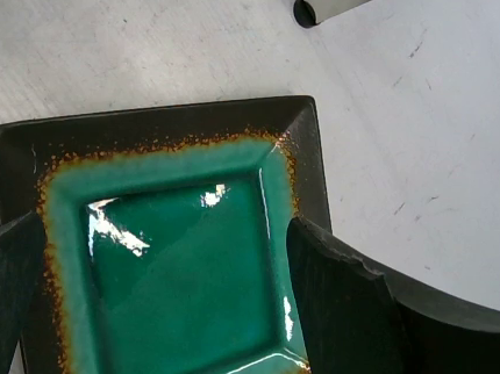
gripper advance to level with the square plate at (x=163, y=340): 1 centimeter
